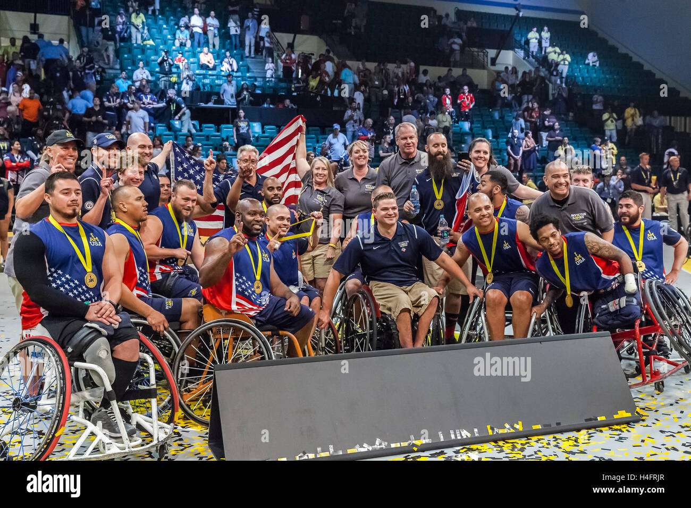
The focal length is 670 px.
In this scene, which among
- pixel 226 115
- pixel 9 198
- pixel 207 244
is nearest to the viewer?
pixel 207 244

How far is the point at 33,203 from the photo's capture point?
395 centimetres

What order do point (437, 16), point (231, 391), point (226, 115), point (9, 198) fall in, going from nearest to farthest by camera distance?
point (231, 391)
point (9, 198)
point (226, 115)
point (437, 16)

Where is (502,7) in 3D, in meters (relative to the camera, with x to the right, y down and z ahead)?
(4.85, -7.63, 20.81)

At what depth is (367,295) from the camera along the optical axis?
179 inches

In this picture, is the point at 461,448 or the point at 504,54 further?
the point at 504,54

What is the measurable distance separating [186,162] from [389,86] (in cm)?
1090

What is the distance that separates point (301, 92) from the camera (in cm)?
1561

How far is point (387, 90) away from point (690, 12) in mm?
9400

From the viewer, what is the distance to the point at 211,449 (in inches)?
122

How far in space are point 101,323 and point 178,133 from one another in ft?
34.6

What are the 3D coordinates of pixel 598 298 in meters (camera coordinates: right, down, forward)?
(1.72, 0.30, 4.58)

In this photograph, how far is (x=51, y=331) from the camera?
321 centimetres

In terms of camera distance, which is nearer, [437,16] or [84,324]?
[84,324]

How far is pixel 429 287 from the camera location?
474 cm

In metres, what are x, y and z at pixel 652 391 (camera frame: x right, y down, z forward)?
(2.06, 0.92, 4.50)

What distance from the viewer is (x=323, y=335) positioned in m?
4.66

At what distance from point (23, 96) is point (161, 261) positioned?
387 inches

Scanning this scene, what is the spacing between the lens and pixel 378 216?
4.70m

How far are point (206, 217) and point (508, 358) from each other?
400 cm

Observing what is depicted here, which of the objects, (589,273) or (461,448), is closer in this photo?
(461,448)

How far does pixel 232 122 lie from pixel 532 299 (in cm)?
1079

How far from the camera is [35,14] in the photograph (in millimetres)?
15680
